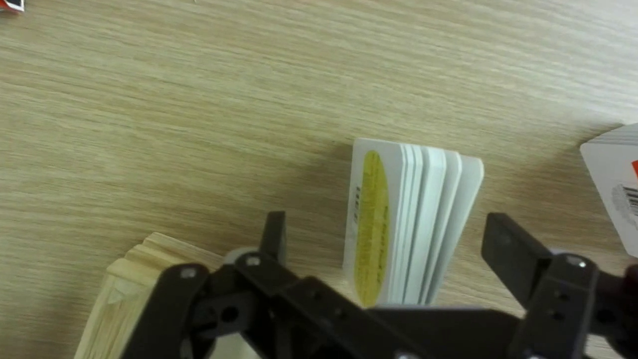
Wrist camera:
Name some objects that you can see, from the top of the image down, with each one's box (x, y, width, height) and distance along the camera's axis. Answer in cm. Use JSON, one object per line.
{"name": "white card stack", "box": [581, 124, 57, 133], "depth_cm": 22.4}
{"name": "white card stack", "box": [343, 139, 141, 168], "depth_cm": 13.8}

